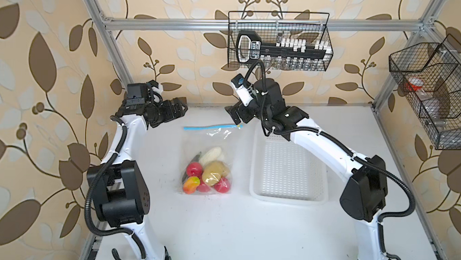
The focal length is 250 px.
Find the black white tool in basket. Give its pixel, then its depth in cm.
(250, 48), 84.9 cm
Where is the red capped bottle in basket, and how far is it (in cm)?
(413, 83), 82.3 cm
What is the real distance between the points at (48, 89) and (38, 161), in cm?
20.3
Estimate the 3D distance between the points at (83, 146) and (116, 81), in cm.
34.9
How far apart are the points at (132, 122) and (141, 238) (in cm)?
27.2
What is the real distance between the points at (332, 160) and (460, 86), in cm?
53.3
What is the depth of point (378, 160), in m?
0.534
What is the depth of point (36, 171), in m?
0.665
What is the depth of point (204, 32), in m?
0.972
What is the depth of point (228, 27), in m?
0.913
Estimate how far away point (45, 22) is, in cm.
69.2
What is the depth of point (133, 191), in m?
0.497
